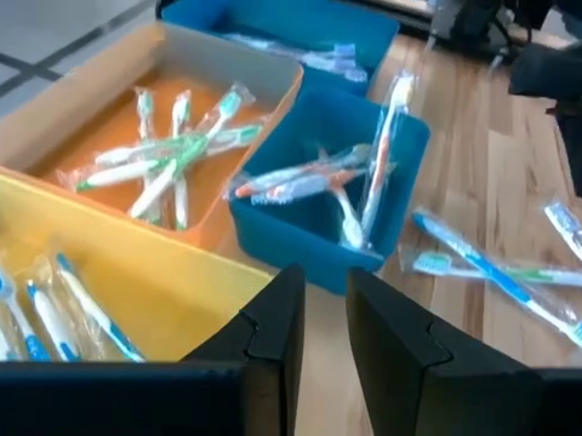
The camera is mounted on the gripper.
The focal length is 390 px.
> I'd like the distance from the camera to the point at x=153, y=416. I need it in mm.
Roughly 35 millimetres
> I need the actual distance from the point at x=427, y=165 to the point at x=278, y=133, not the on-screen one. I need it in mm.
Roughly 194 millimetres
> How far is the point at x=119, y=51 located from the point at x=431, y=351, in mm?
Roughly 446 millimetres
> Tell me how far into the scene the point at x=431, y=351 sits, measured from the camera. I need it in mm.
Roughly 61 millimetres
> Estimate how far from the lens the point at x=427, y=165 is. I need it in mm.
Roughly 443 millimetres
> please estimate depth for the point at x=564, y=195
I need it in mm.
Roughly 442 millimetres
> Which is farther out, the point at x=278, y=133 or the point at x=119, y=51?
The point at x=119, y=51
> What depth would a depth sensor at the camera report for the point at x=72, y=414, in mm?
Roughly 35 millimetres
